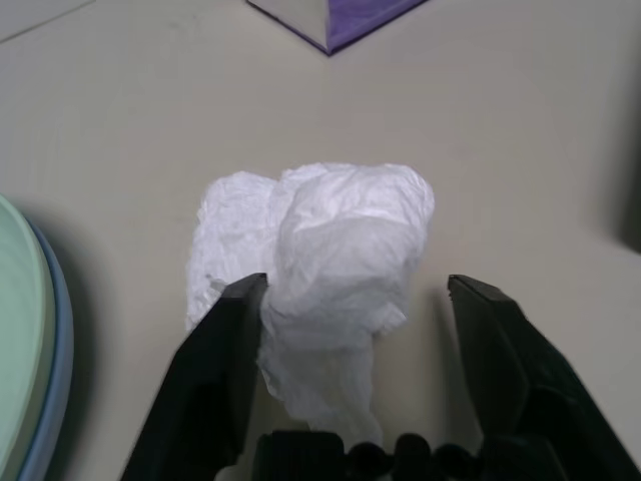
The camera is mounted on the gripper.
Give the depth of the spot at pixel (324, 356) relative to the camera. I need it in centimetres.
10.3
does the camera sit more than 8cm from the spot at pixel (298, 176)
yes
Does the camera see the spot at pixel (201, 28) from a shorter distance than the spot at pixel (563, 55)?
no
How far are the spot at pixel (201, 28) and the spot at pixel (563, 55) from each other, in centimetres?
21.0
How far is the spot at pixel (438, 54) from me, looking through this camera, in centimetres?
20.8
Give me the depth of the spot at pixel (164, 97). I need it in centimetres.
21.8
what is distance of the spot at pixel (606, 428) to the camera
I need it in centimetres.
6.1
